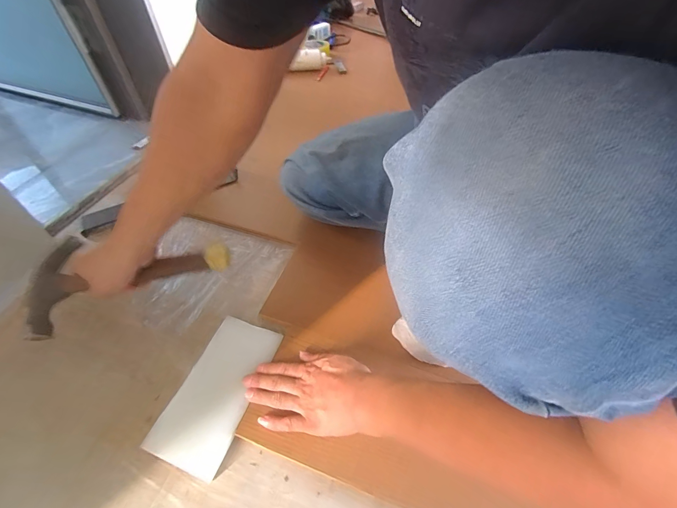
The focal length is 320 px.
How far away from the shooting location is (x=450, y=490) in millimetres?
385

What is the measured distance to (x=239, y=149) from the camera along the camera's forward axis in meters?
0.392

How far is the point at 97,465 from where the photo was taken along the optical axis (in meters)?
0.407

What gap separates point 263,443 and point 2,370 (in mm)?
433

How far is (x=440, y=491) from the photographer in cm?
38.6

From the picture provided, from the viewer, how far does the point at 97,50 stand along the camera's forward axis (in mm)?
858

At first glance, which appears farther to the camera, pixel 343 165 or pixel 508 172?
pixel 343 165

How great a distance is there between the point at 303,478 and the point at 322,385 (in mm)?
113

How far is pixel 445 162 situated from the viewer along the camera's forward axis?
11.1 cm

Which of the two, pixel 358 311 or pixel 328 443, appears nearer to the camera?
pixel 328 443

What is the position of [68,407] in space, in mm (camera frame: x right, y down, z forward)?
(-384, 219, 457)

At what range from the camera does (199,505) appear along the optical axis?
381mm

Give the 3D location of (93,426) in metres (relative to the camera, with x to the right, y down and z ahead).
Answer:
(-0.336, 0.236, 0.441)

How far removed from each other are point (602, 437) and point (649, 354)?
0.101m

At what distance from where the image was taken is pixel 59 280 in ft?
1.562

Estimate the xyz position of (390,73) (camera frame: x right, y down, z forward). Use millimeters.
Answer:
(198, -691, 1234)

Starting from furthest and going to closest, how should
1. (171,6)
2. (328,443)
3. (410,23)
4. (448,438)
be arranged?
1. (171,6)
2. (328,443)
3. (448,438)
4. (410,23)

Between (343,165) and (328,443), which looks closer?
(328,443)

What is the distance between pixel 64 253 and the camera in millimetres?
499

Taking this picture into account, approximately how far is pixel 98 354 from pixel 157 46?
754mm

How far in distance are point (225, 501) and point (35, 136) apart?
1152 millimetres

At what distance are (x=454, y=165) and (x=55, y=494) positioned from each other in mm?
566

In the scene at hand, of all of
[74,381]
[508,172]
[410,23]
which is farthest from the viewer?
[74,381]
